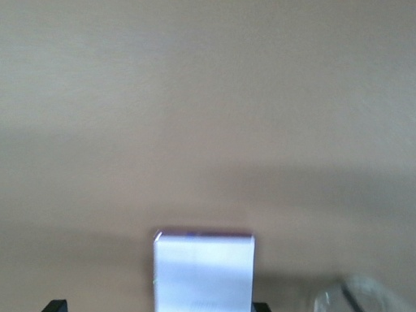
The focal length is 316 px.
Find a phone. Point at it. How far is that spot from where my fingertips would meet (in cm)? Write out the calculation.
Where the fingertips would meet: at (162, 309), depth: about 16.4 cm
Phone: at (205, 285), depth: about 24.2 cm
Forward = object depth - fingertip depth = 24.2 - 16.4 = 7.8 cm
Right of the fingertips: about 2.8 cm
Down from the fingertips: about 1.0 cm
Total distance = sqrt(forward^2 + right^2 + down^2) = sqrt(7.8^2 + 2.8^2 + 1.0^2) = 8.3 cm
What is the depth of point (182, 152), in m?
0.232
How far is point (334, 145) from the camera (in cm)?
22.2
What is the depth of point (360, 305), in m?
0.246
